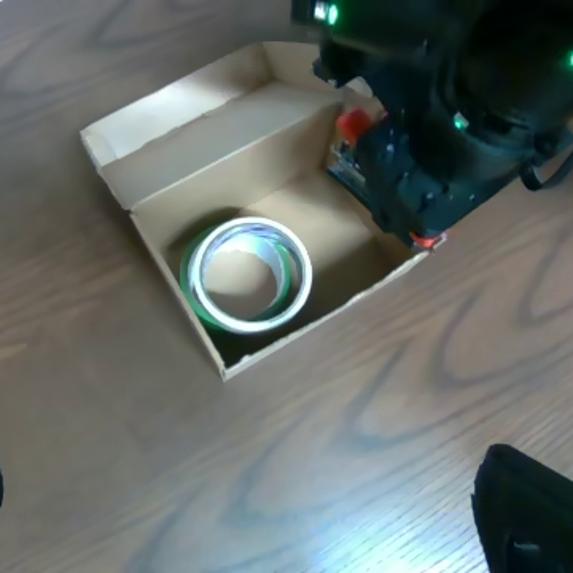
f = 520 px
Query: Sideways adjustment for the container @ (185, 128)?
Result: Left: 4.7 cm
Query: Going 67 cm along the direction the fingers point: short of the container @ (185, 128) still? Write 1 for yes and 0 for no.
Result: 0
